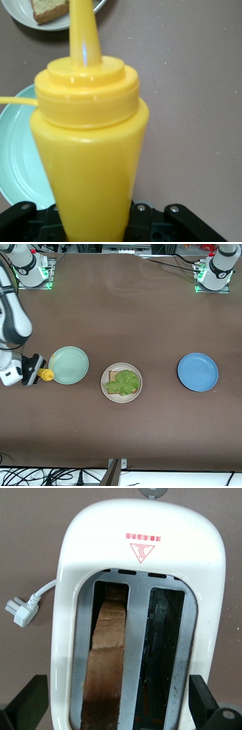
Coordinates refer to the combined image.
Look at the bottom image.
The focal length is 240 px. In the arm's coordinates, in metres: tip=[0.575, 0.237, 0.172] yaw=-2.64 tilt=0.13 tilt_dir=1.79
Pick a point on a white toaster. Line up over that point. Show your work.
White toaster: pixel (142, 531)
Going straight down, the gripper lands at: (121, 663)
Offset right in the picture ≈ 0.017 m
Offset up in the picture ≈ 0.099 m
Picture right, in the arm's axes = (cos(yaw), sin(yaw)) = (cos(-2.64), sin(-2.64)) = (-0.877, -0.481)
Picture up, in the arm's axes = (-sin(yaw), cos(yaw)) = (0.481, -0.877)
Move = offset right × picture right + offset up × picture up = 0.017 × (-0.877, -0.481) + 0.099 × (0.481, -0.877) = (0.033, -0.095) m
Target = tip + move = (0.575, 0.237) + (0.033, -0.095) = (0.608, 0.142) m
Length of the move = √(0.033² + (-0.095)²) = 0.101 m
Lined up before moving (within 0.02 m)? 0.101 ≥ 0.02, so no
